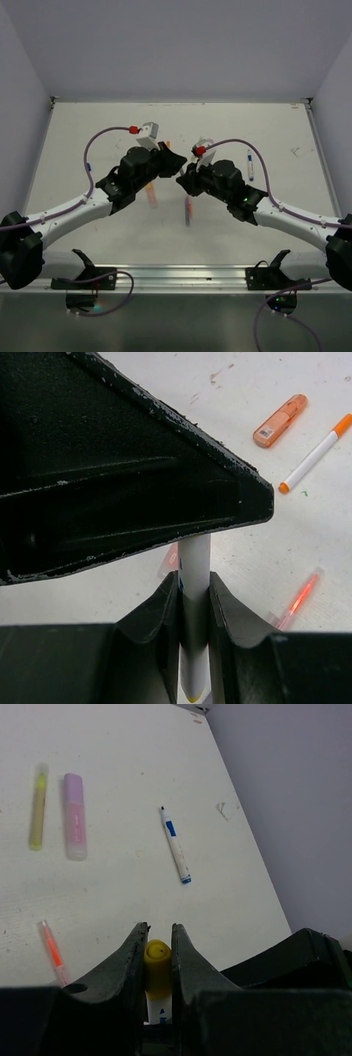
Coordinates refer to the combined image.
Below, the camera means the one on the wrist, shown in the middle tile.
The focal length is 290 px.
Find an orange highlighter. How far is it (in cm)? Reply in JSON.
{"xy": [281, 420], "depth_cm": 35.2}
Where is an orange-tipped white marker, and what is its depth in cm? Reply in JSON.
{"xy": [317, 453], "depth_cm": 32.8}
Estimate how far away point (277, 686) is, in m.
0.034
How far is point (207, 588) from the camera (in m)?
0.120
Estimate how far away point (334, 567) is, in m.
0.286
